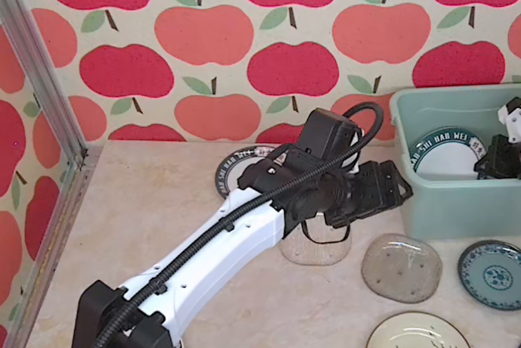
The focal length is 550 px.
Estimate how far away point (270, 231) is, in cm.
58.6
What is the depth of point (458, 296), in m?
0.996
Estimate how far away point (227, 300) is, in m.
1.005
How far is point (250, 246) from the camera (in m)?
0.568
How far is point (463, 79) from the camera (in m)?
1.144
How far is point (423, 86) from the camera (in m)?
1.133
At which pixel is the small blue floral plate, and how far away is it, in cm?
(503, 277), 102.3 cm
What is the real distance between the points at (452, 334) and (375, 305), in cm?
14.2
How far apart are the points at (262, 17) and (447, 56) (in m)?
0.372
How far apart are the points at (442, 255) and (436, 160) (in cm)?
19.2
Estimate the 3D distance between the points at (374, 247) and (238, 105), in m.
0.423
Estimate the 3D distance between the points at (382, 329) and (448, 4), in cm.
59.6
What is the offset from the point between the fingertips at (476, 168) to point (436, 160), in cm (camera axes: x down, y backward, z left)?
-2.0, -6.0, 6.1
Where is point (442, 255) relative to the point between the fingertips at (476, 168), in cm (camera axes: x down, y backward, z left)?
16.5, -1.2, 6.0
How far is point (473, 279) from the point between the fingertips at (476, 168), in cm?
20.8
